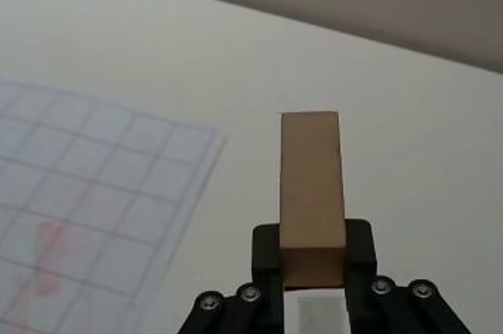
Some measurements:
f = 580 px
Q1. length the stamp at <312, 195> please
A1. about 5.0 centimeters

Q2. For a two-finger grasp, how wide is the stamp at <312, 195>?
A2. about 1.8 centimeters

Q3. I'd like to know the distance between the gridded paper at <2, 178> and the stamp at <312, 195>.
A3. about 22.9 centimeters

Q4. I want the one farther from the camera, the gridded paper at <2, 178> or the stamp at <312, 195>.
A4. the gridded paper

